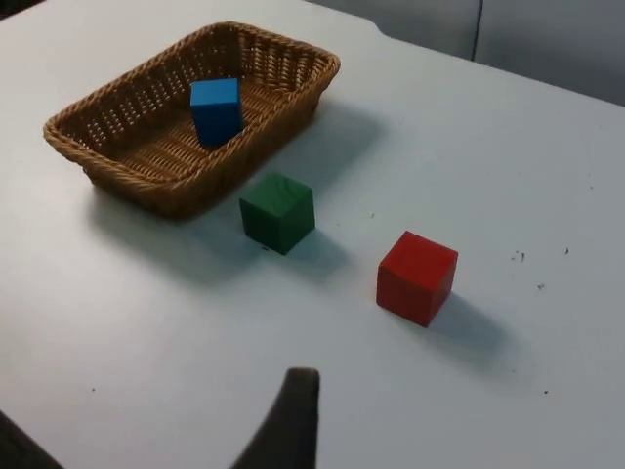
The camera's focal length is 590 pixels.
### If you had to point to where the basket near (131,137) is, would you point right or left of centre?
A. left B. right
A

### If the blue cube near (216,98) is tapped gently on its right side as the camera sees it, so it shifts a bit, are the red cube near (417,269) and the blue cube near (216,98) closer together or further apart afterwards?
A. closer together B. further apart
B

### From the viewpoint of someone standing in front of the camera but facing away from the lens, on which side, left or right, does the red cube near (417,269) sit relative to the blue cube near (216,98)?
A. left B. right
B

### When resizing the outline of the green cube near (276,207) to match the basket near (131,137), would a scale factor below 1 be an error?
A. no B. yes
B

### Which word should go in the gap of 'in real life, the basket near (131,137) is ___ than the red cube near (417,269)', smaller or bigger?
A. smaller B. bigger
B

